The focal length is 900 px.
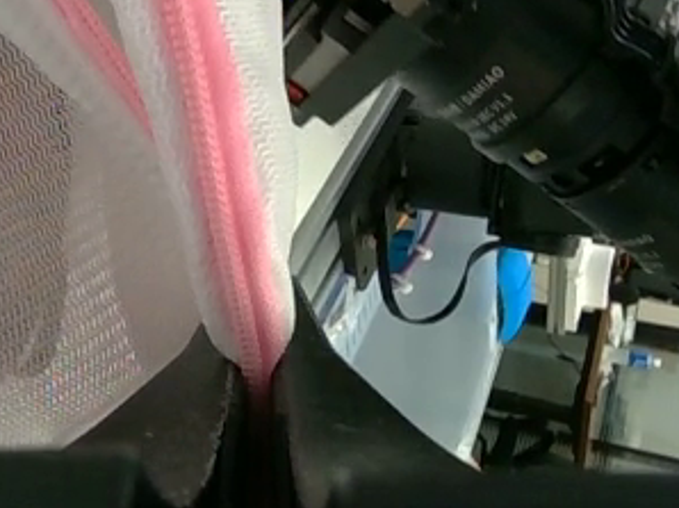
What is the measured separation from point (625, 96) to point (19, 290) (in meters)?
0.14

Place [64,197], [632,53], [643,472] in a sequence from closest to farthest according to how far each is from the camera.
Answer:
[643,472], [64,197], [632,53]

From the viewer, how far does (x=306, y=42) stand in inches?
8.52

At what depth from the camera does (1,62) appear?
0.546 ft

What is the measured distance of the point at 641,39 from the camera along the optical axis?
0.668ft

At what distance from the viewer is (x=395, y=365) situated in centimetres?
68.6

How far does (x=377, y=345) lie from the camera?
63.9 centimetres

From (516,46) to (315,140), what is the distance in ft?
0.94

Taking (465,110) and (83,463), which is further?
(465,110)

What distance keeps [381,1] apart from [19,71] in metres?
0.08

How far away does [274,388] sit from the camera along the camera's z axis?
102mm

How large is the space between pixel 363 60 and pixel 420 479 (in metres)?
0.18

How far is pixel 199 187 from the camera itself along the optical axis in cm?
10.8

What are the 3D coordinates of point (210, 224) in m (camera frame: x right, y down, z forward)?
(-0.016, -0.004, 0.108)

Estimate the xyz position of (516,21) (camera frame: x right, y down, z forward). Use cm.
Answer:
(4.0, -5.3, 20.1)

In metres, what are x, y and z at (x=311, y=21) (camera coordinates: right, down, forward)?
(-0.007, -0.056, 0.211)

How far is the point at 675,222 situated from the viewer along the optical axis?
8.70 inches

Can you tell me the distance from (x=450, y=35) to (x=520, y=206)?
0.36 meters

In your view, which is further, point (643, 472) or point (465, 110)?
point (465, 110)

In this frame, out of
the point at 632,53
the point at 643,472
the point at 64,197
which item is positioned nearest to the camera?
the point at 643,472

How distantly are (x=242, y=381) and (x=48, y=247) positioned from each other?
0.08m

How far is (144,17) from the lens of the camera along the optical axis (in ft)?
0.35

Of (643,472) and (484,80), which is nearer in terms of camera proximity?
(643,472)
